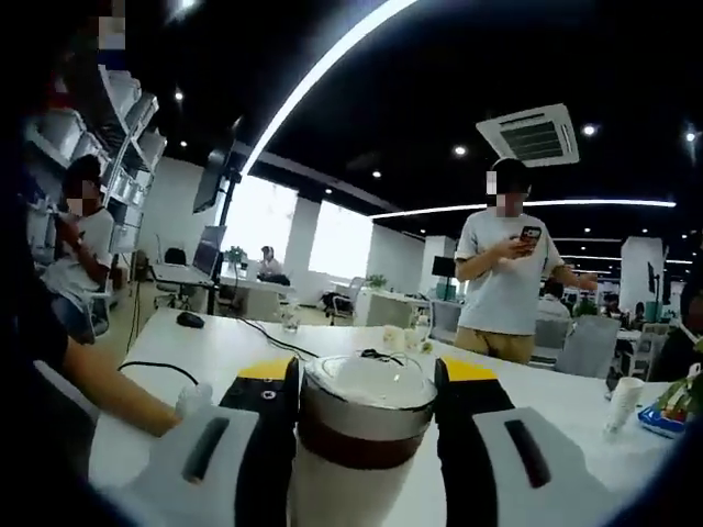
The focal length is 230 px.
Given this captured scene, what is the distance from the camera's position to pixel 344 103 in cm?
235.5

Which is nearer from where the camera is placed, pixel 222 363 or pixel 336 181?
pixel 222 363

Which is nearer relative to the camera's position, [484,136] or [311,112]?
[484,136]

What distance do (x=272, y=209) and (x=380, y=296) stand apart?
263.3 centimetres

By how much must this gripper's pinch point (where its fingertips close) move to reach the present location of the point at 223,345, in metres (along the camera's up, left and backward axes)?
(-0.187, 0.391, -0.388)

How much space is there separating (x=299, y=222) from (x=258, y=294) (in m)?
2.517

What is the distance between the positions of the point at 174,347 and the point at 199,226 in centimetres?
380.0

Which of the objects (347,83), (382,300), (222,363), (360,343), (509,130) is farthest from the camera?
(382,300)

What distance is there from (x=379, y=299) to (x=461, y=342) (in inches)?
101.11

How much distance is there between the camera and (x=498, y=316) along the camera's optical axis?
3.134 ft

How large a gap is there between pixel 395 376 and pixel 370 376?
1.3cm

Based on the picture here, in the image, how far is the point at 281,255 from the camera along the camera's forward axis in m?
4.232

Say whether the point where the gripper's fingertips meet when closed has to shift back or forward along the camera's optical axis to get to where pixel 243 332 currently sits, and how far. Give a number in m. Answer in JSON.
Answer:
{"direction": "forward", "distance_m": 0.545}

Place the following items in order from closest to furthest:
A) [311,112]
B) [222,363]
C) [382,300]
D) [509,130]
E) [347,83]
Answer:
[222,363] → [509,130] → [347,83] → [311,112] → [382,300]

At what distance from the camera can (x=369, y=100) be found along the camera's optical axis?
224.7 centimetres

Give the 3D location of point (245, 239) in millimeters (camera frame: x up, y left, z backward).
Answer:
(303, 2121, -3817)

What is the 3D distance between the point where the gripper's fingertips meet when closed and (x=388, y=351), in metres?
0.759

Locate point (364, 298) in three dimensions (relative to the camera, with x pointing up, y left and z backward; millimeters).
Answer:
(-664, -28, -3666)

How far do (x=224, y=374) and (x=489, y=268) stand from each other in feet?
3.460

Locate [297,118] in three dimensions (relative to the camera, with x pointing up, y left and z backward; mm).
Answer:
(1901, 894, -2673)

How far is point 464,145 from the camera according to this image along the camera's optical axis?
2618mm

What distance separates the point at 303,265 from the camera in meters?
4.480

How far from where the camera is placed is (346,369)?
0.093m

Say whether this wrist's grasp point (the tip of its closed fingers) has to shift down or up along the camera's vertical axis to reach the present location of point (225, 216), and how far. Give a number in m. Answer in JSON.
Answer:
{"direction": "up", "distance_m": 0.238}

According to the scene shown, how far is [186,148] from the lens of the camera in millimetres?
3029

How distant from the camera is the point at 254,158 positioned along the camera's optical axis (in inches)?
124.51
